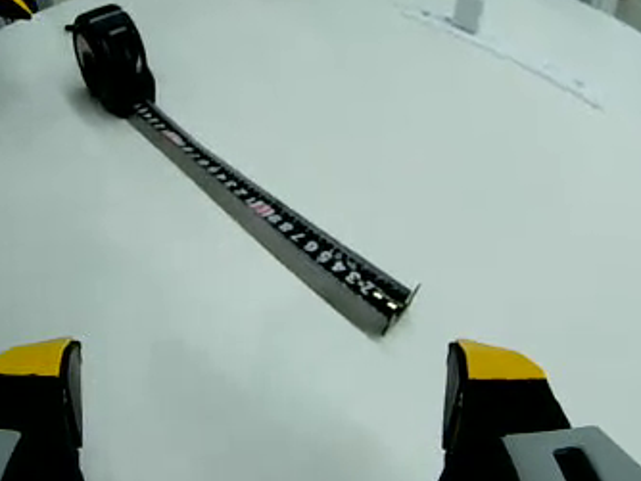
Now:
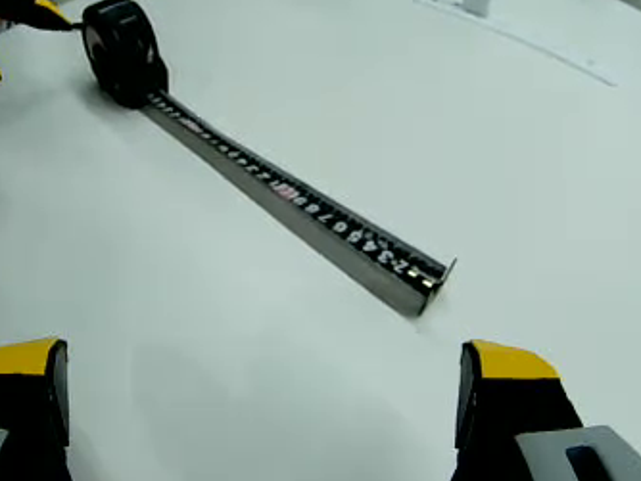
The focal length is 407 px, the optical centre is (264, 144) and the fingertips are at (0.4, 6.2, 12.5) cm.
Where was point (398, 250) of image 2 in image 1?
[365, 271]
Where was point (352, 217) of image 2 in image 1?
[323, 237]
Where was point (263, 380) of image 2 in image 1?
[236, 389]
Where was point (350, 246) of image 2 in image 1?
[319, 266]
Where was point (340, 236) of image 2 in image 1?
[311, 256]
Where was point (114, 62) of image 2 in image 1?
[103, 71]
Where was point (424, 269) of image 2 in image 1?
[389, 291]
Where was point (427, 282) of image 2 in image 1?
[391, 304]
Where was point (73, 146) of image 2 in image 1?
[61, 150]
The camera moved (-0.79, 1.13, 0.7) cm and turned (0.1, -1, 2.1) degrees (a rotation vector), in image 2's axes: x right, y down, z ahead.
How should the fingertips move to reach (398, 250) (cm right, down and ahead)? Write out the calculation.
Match in image 1: (365, 271)
Lens distortion: small
Corrected for the turn = (365, 271) rotated by (-0.1, 1, -2.1) degrees = (377, 268)
Disparity in x = 377 - 398 = -21 px
Pixels from centre = 377 - 264 = 113 px
Depth = (focal length · move right - pixels from centre · move ahead) / disparity = (407 · (-0.79) - 113 · 0.7) / (-21) = (-321.53 - 79.1) / (-21) = -400.63 / (-21) = 19.1 cm
Right of the camera ≈ 6.7 cm
Down from the camera ≈ 5.3 cm
From the fingertips = (right, down, depth) - fingertips = (6.7, 5.3, 19.1) - (0.4, 6.2, 12.5) = (6.3, -0.9, 6.6) cm
Would closing now pinch that exact spot? no
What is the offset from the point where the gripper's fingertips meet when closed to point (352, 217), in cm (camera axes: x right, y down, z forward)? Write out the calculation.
Match in image 1: (323, 237)
Lens distortion: small
Corrected for the turn = (323, 237) rotated by (-0.1, 1, -2.1) degrees = (334, 236)
Disparity in y = 236 - 217 = 19 px
Pixels from centre = 236 - 144 = 92 px
Depth = (focal length · move down - pixels from centre · move ahead) / disparity = (407 · 1.13 - 92 · 0.7) / 19 = (459.91 - 64.4) / 19 = 395.51 / 19 = 20.8 cm
Right of the camera ≈ 4.6 cm
Down from the camera ≈ 3.9 cm
From the fingertips = (right, down, depth) - fingertips = (4.6, 3.9, 20.8) - (0.4, 6.2, 12.5) = (4.2, -2.3, 8.3) cm
Would closing now pinch that exact spot? no
